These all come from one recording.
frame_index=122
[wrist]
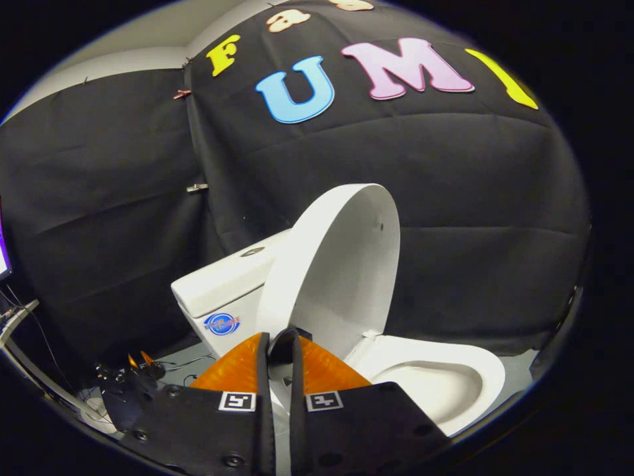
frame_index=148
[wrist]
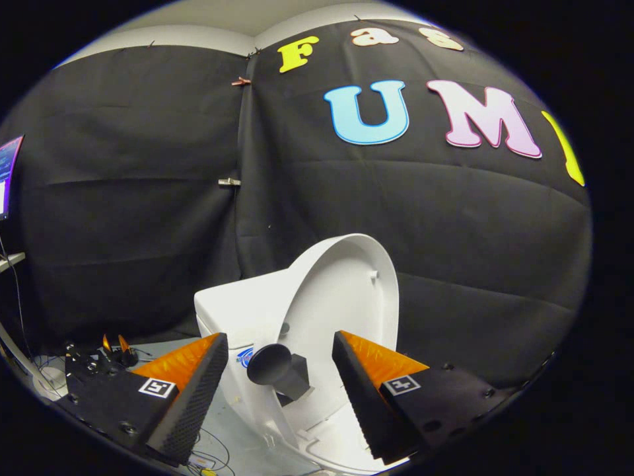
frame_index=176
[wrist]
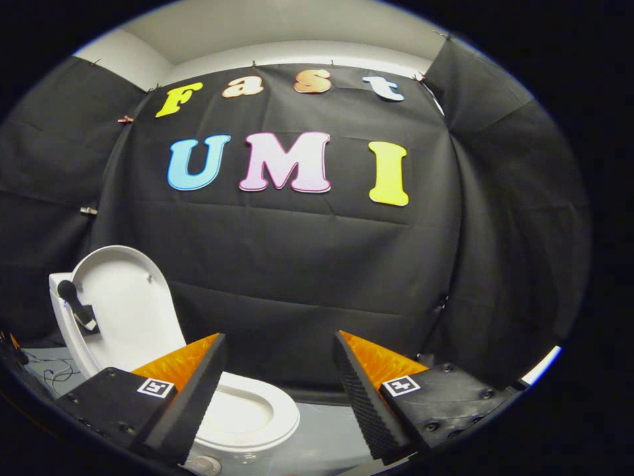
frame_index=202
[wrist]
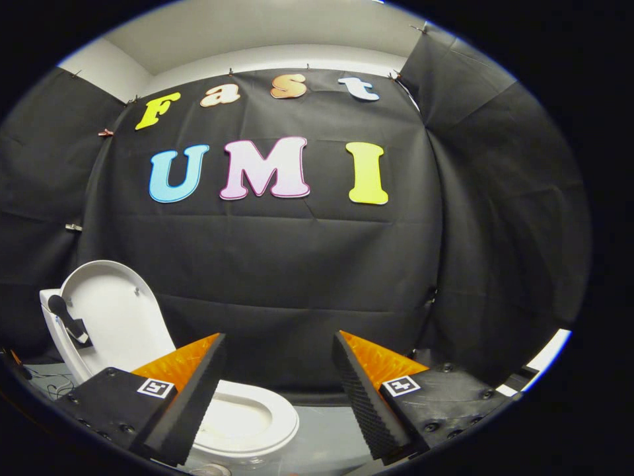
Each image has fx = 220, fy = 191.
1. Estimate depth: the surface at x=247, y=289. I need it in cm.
75.3 cm
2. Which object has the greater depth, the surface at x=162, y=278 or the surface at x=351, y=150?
the surface at x=351, y=150
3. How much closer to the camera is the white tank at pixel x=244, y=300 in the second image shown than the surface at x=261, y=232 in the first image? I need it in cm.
80.6 cm
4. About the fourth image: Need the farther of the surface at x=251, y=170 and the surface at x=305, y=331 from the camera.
the surface at x=251, y=170
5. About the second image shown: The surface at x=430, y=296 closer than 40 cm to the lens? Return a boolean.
false
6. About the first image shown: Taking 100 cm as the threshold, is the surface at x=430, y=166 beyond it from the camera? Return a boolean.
false
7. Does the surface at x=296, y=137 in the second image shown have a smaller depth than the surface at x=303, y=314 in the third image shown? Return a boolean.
false
